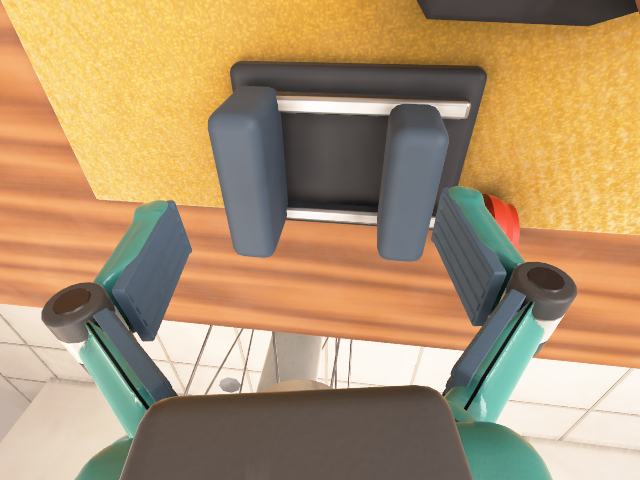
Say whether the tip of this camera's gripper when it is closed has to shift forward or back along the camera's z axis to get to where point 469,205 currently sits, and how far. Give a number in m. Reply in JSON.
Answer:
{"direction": "back", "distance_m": 0.019}

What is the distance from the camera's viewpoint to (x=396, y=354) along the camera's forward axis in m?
1.706

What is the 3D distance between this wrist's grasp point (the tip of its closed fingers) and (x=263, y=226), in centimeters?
9.2

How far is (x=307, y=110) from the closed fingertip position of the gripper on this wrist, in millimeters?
109

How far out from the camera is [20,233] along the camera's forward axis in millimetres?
372

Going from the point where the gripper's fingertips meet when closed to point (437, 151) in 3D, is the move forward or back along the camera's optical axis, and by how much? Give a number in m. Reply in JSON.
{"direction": "forward", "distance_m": 0.043}

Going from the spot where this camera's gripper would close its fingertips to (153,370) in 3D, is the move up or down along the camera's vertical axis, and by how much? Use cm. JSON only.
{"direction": "down", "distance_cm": 3.6}

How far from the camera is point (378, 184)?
0.260 m

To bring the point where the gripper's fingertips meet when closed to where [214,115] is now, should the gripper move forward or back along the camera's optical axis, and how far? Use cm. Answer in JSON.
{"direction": "forward", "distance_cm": 4.8}

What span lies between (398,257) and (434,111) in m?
0.089

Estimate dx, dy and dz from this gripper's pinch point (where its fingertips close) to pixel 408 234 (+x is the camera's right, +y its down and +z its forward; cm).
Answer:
(5.7, 0.5, 7.7)

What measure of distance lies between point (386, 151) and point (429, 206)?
4.1 cm

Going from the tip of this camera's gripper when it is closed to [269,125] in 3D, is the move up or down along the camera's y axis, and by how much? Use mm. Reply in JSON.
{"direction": "up", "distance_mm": 57}

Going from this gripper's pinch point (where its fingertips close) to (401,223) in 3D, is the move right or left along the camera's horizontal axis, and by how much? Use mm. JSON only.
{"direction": "right", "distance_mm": 52}

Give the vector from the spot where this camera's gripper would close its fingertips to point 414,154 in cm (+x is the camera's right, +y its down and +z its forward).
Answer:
(5.2, -3.6, 4.5)

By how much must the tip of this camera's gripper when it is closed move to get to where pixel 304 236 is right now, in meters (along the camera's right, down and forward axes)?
(-0.010, 0.005, 0.190)

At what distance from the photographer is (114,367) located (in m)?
0.078

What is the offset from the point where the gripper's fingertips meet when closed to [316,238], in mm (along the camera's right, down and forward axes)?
(1, 7, 189)

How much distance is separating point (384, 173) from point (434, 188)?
3.3 centimetres

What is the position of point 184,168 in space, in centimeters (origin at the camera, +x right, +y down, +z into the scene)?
(-11.1, -5.8, 28.9)
